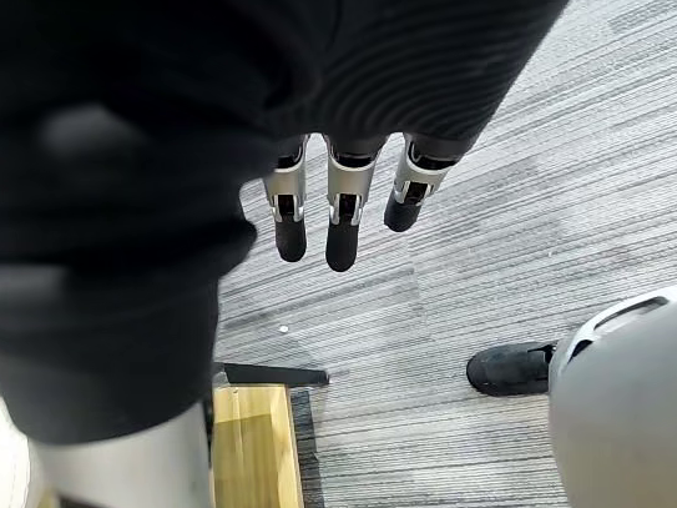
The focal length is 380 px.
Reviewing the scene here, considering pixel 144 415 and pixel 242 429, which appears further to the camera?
pixel 242 429

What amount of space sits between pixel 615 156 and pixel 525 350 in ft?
0.995

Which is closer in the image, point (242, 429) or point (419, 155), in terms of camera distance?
point (419, 155)

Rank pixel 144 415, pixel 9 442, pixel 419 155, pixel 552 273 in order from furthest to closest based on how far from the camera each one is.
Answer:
pixel 552 273, pixel 9 442, pixel 419 155, pixel 144 415

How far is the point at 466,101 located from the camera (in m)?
0.077

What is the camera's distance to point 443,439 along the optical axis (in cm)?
53.0

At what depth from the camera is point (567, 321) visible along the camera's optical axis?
0.519 meters

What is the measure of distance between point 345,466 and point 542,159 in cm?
55.6

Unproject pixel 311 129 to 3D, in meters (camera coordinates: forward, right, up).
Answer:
(0.080, -0.006, 0.026)

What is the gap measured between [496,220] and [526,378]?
23.5cm

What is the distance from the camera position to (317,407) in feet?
1.993

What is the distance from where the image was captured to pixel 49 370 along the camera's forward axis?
4.3 cm

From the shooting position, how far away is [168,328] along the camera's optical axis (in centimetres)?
5.0

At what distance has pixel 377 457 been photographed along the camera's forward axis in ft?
1.815

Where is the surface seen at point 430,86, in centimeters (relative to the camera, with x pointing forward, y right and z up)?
(7.0, 1.6, 2.9)

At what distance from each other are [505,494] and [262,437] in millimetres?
333

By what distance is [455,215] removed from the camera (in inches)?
24.30

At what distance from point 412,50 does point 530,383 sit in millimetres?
530

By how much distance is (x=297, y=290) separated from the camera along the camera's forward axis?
68.3cm

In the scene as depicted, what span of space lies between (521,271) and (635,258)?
5.25 inches

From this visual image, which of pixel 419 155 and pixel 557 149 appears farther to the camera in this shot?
pixel 557 149

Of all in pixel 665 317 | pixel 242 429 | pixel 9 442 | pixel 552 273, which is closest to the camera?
pixel 665 317

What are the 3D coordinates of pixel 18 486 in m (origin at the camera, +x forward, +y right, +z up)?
(0.197, -0.185, -0.134)
